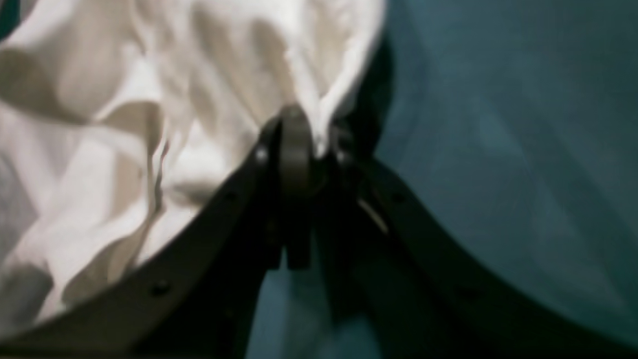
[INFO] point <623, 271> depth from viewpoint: 3.1 inches
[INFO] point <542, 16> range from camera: 3.5 inches
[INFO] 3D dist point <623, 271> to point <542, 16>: 2.5 inches
